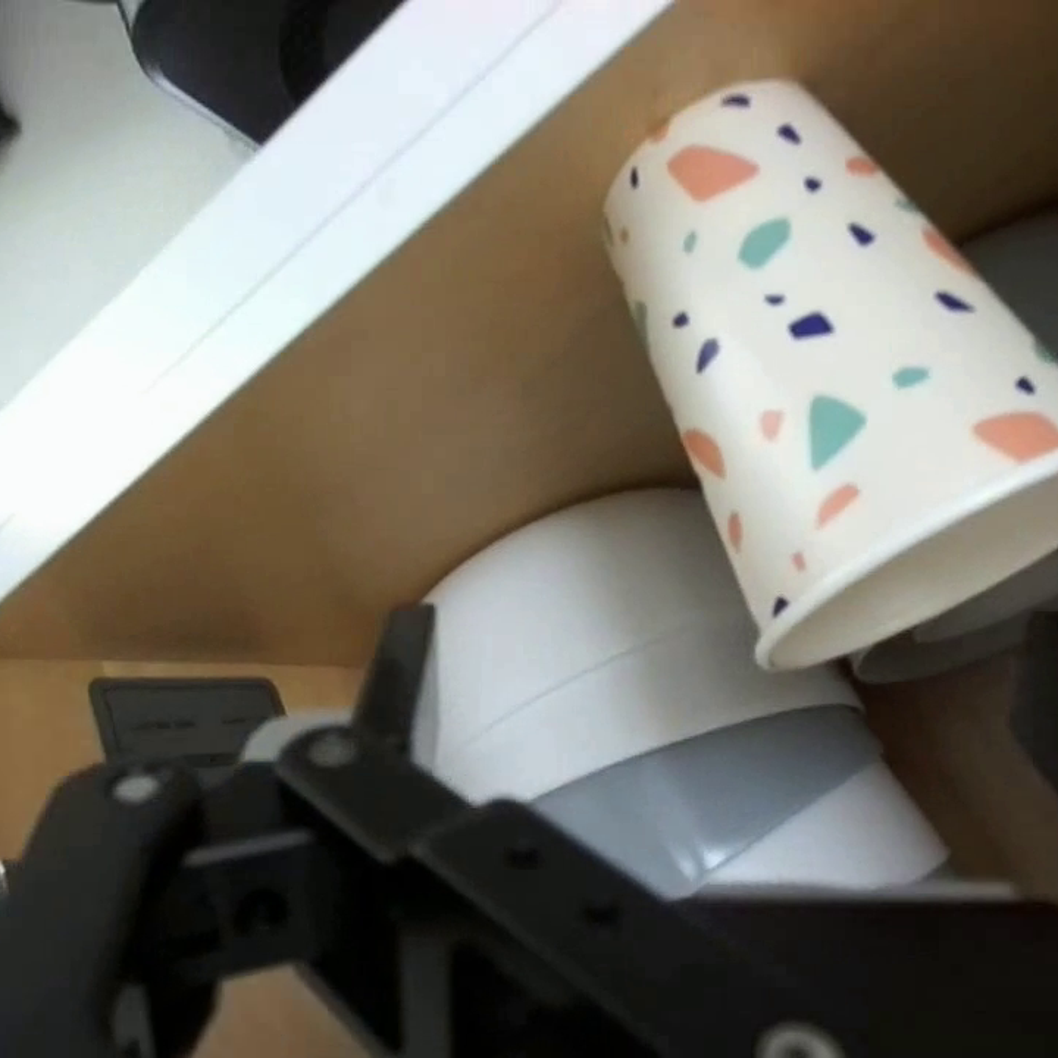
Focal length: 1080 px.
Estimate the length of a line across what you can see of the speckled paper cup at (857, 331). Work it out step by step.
Actual size ≈ 12.2 cm
Edge pixels: (747, 83), (974, 594)
Size in the image = √((974 - 747)² + (594 - 83)²) = 559 px
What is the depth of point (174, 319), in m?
0.284
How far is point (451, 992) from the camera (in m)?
0.098
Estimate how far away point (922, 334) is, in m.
0.203
